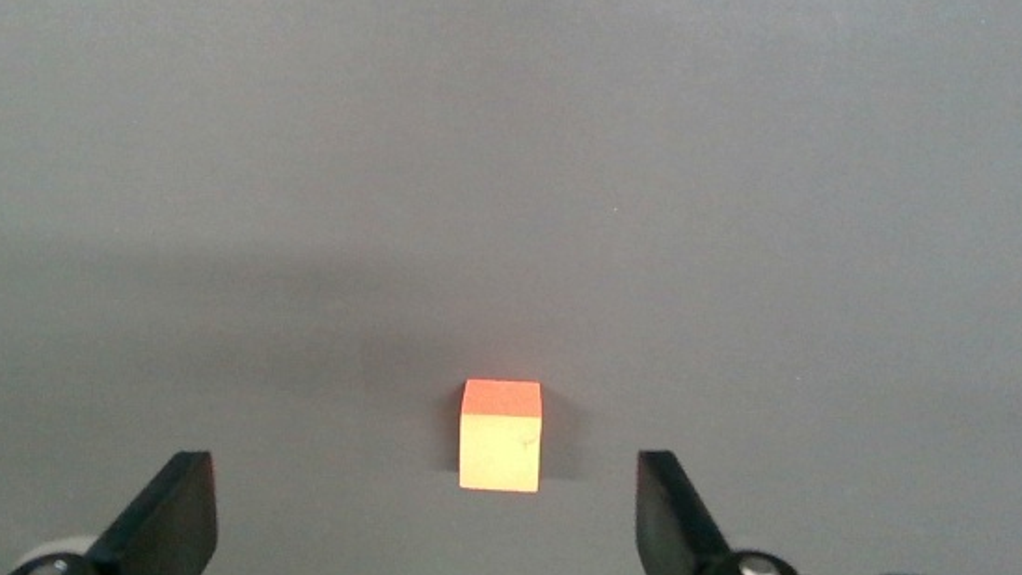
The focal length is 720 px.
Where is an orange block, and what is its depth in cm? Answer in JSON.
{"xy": [501, 410], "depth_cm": 55.2}
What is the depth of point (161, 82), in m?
0.56
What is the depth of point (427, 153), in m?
0.56
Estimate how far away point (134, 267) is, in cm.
59.9
